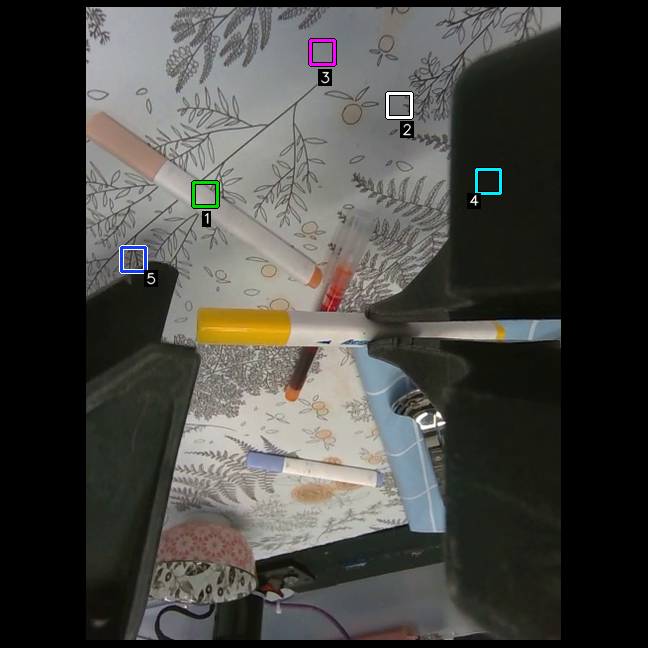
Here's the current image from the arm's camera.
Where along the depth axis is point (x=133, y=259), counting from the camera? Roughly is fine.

about 8 inches

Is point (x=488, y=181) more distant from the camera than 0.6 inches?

yes

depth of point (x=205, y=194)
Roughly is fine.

about 7 inches

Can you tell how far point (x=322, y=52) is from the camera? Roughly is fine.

about 6 inches

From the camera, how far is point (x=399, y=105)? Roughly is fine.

about 6 inches

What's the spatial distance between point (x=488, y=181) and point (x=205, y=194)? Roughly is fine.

about 7 inches

